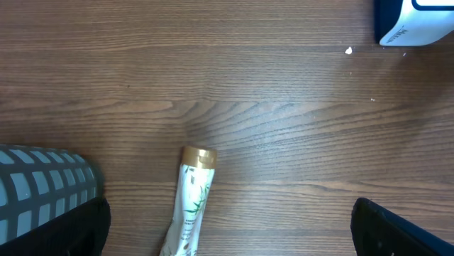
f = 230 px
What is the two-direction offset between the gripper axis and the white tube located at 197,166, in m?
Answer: left by 0.040 m, down by 0.103 m
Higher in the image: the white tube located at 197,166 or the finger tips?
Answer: the white tube located at 197,166
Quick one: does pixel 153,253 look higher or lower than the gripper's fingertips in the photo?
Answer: lower
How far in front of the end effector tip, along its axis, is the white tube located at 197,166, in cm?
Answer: 17.7 cm
